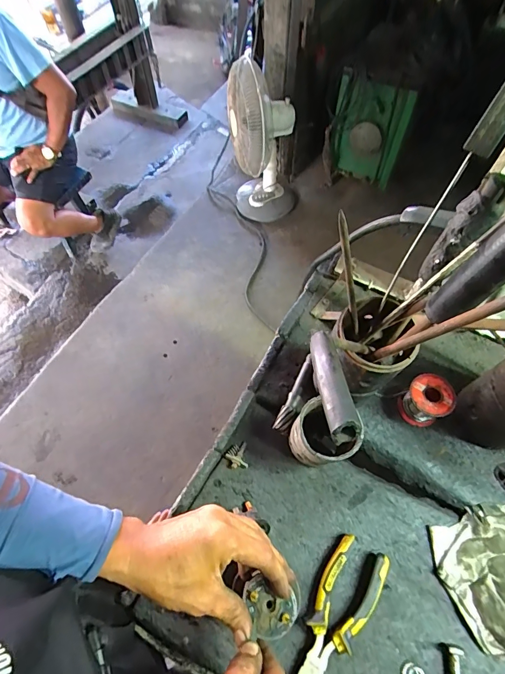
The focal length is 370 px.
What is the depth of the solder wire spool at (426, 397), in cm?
47.9
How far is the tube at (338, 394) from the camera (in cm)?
23.4
